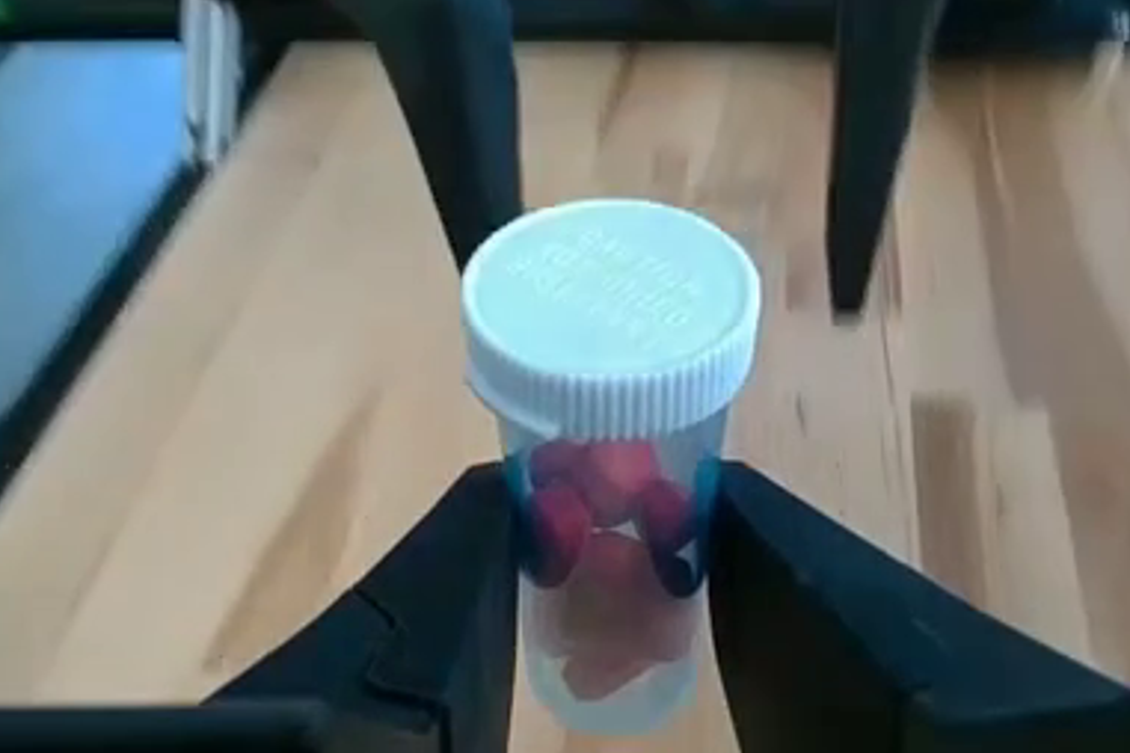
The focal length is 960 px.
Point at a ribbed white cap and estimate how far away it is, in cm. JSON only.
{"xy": [609, 289], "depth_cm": 8.7}
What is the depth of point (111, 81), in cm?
202.1
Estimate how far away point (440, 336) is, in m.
0.376
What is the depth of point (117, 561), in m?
0.322
